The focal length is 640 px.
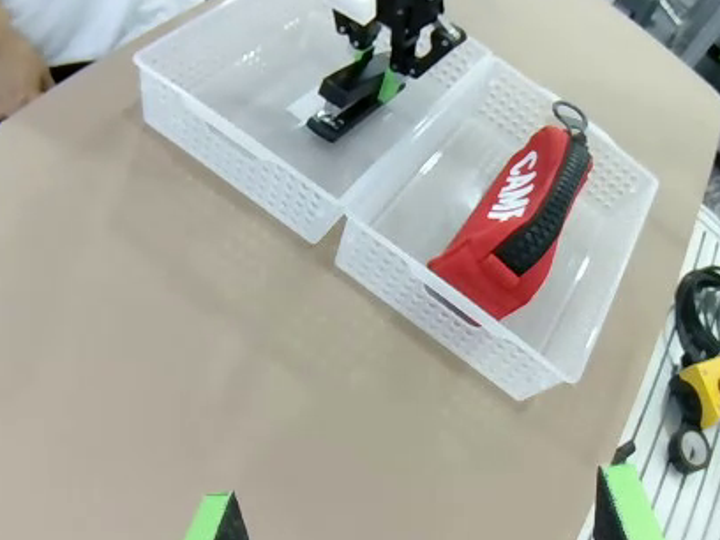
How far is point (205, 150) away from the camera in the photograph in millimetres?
517

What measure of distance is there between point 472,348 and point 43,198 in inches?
14.31

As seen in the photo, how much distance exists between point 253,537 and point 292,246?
23.3 cm

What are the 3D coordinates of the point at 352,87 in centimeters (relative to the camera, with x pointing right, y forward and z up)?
(-0.7, 55.4, 16.2)

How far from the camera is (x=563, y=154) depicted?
535 millimetres

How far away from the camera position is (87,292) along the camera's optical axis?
0.445 m

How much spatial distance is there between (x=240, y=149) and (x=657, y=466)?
0.588m

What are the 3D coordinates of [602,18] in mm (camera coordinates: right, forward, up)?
(384, 921, 405)

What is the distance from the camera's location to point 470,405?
494mm

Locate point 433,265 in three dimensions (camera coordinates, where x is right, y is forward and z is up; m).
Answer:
(0.060, 0.527, 0.004)

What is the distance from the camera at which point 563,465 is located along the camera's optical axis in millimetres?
492

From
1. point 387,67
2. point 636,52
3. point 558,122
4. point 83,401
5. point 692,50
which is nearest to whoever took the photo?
point 83,401

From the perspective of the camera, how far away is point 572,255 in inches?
24.28

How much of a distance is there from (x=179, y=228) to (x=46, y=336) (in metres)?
0.136

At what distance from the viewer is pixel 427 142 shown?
579 mm

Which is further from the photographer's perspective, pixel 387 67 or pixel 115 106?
pixel 387 67

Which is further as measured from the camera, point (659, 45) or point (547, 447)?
point (659, 45)

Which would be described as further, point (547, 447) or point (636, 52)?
point (636, 52)

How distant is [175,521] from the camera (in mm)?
382

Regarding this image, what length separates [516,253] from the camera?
468 millimetres

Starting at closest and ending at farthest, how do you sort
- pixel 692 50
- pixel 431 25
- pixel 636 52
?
pixel 431 25 < pixel 636 52 < pixel 692 50

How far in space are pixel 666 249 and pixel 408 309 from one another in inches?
14.04

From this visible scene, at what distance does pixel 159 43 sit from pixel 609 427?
50.5 centimetres
